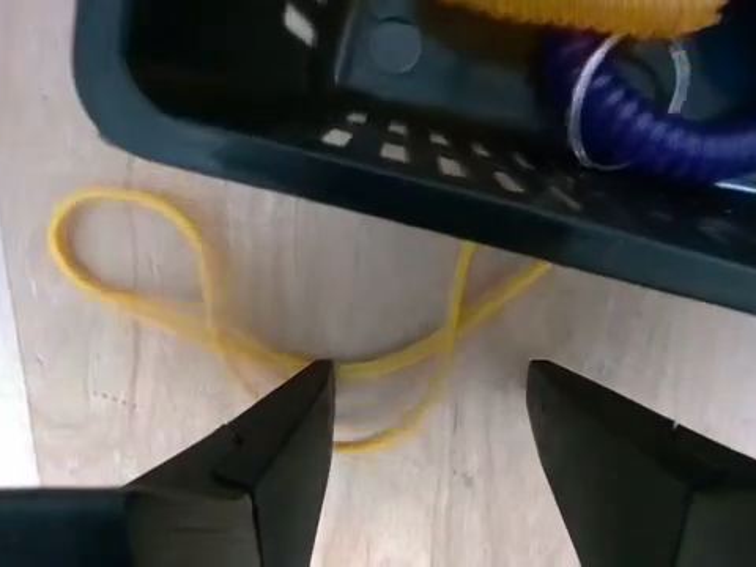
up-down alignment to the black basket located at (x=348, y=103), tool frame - 5.5 cm up.
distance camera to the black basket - 9.1 cm.
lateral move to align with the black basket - 1.6 cm left.
